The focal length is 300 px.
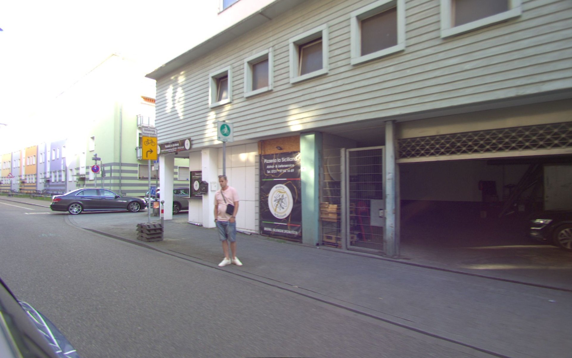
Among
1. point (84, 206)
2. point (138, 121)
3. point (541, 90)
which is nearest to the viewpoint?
point (541, 90)

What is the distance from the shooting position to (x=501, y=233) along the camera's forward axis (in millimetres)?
9697

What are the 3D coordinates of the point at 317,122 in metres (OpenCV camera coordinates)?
(0.91, -1.36, 7.50)

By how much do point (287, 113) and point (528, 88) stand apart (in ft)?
16.8

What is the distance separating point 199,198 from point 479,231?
33.8 feet

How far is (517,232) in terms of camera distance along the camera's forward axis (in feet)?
32.0

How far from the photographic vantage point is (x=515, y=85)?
4.90 m

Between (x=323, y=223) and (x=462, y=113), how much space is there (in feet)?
13.4

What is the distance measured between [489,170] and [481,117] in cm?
1100

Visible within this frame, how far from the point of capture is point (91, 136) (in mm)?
28484

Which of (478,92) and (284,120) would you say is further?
(284,120)

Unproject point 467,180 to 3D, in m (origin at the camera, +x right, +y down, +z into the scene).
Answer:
(9.26, 0.13, 14.78)

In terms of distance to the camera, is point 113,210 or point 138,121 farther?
point 138,121

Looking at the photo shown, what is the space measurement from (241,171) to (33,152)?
50550mm

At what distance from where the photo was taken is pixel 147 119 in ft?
85.3

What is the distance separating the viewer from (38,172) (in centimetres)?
4302

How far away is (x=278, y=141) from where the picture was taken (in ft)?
30.0

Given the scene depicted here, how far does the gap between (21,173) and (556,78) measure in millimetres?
65340

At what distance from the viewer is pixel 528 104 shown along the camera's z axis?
5370 mm

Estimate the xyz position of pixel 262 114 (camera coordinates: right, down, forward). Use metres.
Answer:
(-0.55, -1.84, 8.83)

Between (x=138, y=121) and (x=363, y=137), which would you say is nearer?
(x=363, y=137)

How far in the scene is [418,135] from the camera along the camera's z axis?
6.61 meters

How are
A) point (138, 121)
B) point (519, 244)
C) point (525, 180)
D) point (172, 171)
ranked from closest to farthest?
point (519, 244), point (172, 171), point (525, 180), point (138, 121)
